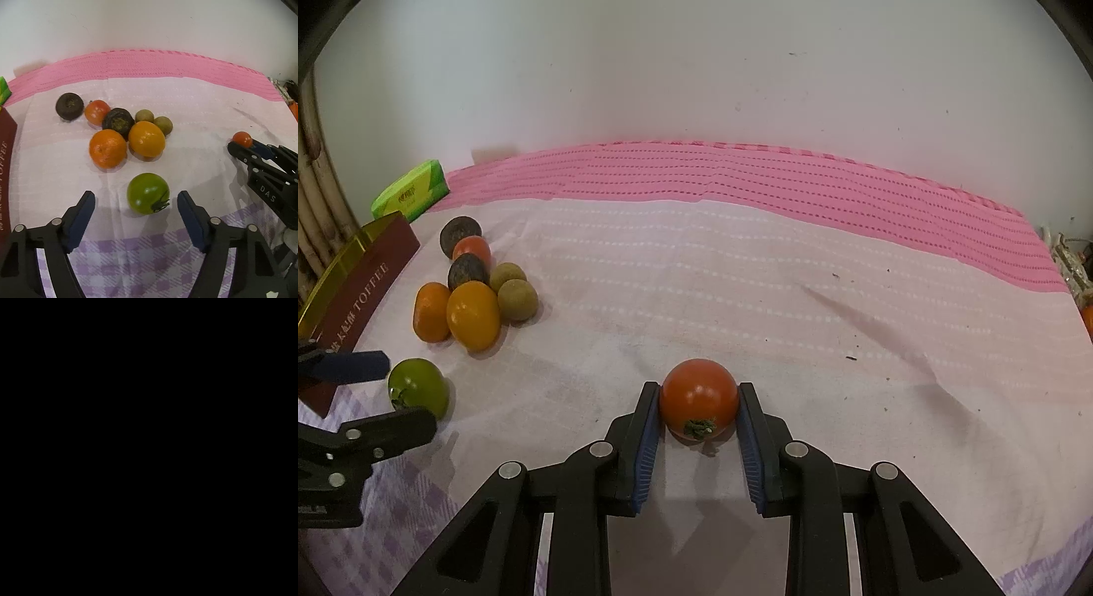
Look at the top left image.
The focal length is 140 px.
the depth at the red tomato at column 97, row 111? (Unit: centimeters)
15.3 centimeters from the camera.

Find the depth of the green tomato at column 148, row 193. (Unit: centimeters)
10.6 centimeters.

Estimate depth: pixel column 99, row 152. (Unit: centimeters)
It's about 12.5 centimeters away.

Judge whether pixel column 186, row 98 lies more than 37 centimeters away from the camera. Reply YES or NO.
NO

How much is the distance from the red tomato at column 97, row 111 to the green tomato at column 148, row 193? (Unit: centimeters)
Somewhere around 10.8 centimeters.

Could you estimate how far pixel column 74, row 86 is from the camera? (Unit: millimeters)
Somewhere near 213 millimeters.

